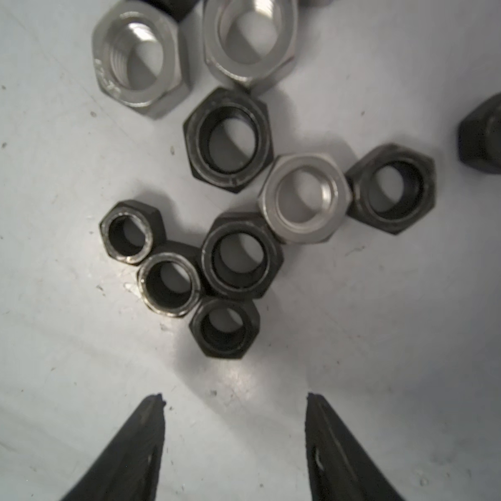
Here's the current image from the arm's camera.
- Which half of the photo could be discarded by mistake without losing the shiny hexagonal nut located at [388, 214], left or right?
= left
- Does the shiny hexagonal nut located at [388, 214] lie within pixel columns 0 to width / 2?
= no
